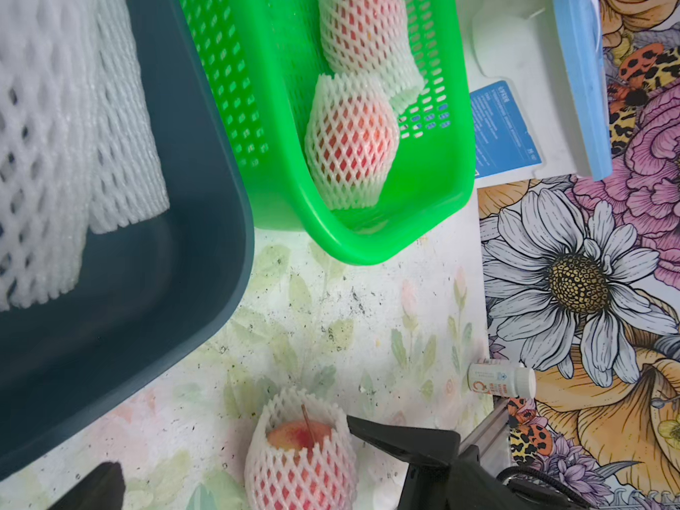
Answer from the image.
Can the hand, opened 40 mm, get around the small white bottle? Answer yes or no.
No

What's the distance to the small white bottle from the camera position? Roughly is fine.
506 mm

